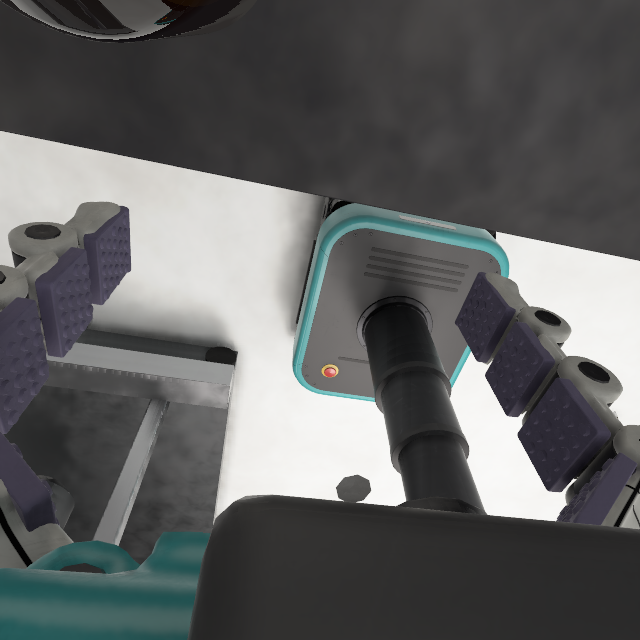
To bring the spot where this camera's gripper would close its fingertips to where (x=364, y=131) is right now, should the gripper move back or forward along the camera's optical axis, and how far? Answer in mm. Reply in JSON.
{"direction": "forward", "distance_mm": 76}

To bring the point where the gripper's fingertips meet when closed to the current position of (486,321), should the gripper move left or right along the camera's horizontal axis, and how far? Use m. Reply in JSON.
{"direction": "right", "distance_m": 0.059}

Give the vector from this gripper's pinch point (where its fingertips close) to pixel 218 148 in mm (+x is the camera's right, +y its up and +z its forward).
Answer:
(-49, 73, 79)

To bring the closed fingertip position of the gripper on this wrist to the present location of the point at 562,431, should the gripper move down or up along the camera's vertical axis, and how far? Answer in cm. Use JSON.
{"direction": "down", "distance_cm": 4.4}

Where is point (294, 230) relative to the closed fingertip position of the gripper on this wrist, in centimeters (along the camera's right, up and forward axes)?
(-6.8, 23.5, 107.3)

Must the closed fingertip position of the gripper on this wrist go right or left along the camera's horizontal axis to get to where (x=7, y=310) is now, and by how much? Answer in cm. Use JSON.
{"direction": "left", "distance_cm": 5.7}

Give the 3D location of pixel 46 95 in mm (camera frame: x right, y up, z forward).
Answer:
(-134, 110, 212)

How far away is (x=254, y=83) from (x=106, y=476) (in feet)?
5.747

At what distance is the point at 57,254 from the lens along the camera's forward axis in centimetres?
10.7

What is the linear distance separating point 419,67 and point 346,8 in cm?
4.3

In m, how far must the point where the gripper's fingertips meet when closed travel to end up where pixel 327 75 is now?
0.119

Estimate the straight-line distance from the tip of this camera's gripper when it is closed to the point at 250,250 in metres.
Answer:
1.137

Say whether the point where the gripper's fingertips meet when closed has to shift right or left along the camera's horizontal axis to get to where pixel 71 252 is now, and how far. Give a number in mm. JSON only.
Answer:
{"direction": "left", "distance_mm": 57}

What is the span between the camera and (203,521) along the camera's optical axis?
1805 mm

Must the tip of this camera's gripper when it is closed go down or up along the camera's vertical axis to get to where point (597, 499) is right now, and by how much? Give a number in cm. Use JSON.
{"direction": "down", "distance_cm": 4.9}

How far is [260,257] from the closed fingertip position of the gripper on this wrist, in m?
1.143

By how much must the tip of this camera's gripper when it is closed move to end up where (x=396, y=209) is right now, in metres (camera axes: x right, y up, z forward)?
(0.048, 0.046, 0.101)

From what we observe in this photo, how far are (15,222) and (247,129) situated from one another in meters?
1.265

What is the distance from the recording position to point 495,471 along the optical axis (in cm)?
187.1

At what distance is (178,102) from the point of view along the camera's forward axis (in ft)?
0.706
